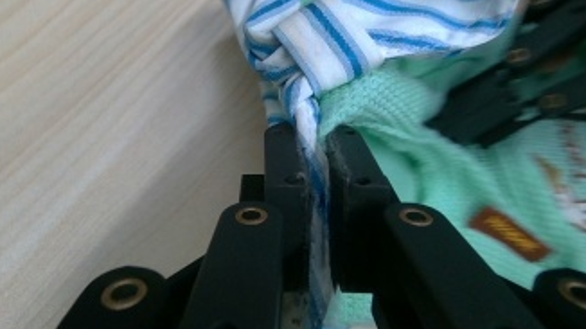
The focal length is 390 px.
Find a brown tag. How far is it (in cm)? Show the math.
Location: (489, 222)
Opposite edges: (476, 214), (546, 254)
Apparent span = √((546 - 476)² + (254 - 214)²) = 81 px
Real span ≈ 3.2 cm
Depth = focal length · real span / apparent span = 390 · 3.2 / 81 = 15.4 cm
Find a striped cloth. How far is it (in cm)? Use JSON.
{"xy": [425, 2], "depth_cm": 12.3}
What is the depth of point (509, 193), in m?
0.166
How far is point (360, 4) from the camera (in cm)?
11.6
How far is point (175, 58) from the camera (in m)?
0.171
